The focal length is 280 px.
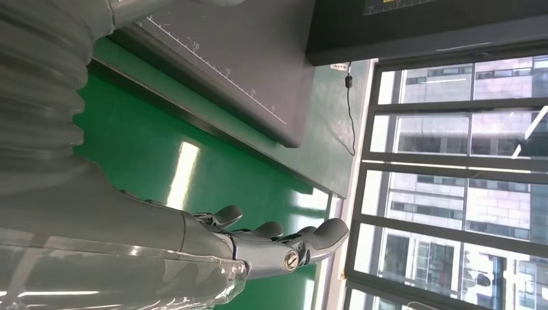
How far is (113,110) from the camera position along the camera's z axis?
0.277 meters

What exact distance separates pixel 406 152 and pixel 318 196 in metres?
2.226

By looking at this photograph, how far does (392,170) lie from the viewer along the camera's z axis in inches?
101.21

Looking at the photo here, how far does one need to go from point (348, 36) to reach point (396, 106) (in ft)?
8.489

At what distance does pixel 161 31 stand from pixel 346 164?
0.551 m

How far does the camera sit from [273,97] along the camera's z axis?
1.207ft

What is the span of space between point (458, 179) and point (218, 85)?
2662mm

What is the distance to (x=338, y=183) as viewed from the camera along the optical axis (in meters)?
0.671

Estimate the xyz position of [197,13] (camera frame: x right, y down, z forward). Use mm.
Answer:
(-71, -136, 260)

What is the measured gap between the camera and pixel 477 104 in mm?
2468

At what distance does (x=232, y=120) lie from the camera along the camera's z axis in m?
0.356

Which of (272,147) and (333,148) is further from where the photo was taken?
(333,148)

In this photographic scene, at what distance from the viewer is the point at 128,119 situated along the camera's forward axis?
290mm

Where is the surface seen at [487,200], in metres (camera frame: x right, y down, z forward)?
(1.758, 0.343, 2.256)

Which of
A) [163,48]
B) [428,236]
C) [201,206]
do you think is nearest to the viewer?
[163,48]

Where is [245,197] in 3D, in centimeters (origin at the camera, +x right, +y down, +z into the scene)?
(-4.4, 6.4, 45.2)

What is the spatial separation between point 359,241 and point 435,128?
4.101ft

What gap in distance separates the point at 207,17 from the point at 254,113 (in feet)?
0.391

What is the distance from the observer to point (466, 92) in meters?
2.542

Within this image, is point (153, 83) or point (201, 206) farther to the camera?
point (201, 206)

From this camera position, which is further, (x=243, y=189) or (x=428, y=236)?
(x=428, y=236)

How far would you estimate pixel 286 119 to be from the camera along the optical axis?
400mm

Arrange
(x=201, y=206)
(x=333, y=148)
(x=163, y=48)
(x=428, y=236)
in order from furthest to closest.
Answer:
(x=428, y=236), (x=333, y=148), (x=201, y=206), (x=163, y=48)
